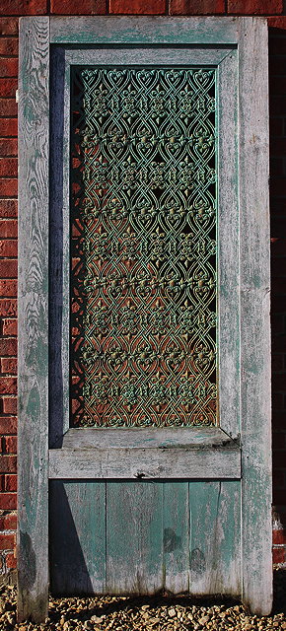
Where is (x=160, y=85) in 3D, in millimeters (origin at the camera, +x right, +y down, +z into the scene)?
(71, -948, 2602)

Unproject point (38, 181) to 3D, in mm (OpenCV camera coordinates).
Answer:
(-416, -535, 2529)

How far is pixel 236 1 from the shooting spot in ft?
8.68

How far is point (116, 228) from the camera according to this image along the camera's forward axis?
2.59 metres

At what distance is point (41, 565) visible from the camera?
2.52m

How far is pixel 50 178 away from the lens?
8.37 ft

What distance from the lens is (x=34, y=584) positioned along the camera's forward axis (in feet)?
8.25

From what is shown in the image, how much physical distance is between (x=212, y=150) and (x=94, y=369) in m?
1.02

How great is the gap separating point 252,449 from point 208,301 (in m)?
0.62

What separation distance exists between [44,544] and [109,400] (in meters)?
0.62

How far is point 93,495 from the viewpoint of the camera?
8.39ft

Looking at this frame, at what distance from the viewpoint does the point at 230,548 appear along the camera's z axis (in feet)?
8.43

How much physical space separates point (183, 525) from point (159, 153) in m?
1.53

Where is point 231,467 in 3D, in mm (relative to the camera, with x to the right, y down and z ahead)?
(354, 611, 2535)

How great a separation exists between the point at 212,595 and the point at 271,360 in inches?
39.6

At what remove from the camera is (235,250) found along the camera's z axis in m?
2.57

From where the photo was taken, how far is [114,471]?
2.54 metres

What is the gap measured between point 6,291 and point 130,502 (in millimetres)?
1035
